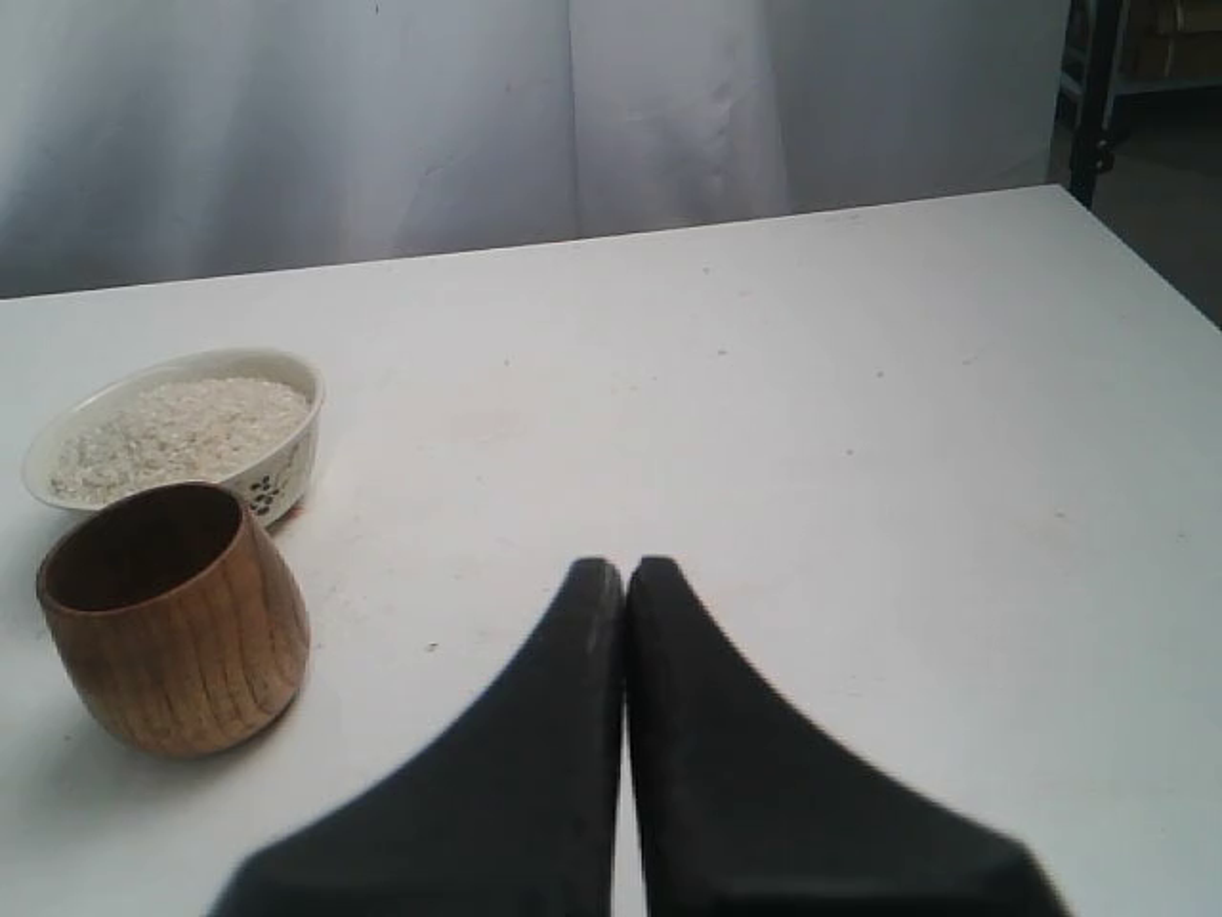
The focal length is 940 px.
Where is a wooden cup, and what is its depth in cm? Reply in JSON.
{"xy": [170, 623], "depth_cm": 29.1}
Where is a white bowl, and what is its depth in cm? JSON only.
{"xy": [289, 470], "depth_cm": 41.2}
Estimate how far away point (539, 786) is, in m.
0.070
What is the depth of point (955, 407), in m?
0.460
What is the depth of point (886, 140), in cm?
81.4
